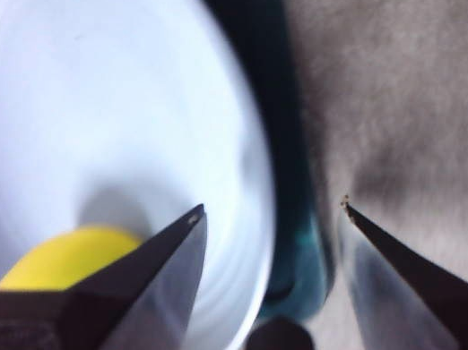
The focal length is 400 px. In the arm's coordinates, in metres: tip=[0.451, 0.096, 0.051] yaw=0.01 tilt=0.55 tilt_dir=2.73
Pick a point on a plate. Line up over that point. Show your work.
Plate: at (115, 102)
Spot straight below the gripper: (313, 207)
Offset right in the picture ≈ -0.091 m
Offset up in the picture ≈ 0.035 m
Picture right, in the arm's axes = (cos(yaw), sin(yaw)) = (cos(0.01), sin(0.01)) = (1.000, 0.010)
Picture up, in the arm's axes = (-sin(yaw), cos(yaw)) = (-0.010, 1.000)
Move = offset right × picture right + offset up × picture up = -0.091 × (1.000, 0.010) + 0.035 × (-0.010, 1.000) = (-0.091, 0.034) m
Goal = tip + move = (0.451, 0.096) + (-0.091, 0.034) = (0.360, 0.130) m
Length of the move = √((-0.091)² + 0.034²) = 0.097 m
Lined up to begin with (within 0.02 m)? 0.097 ≥ 0.02, so no
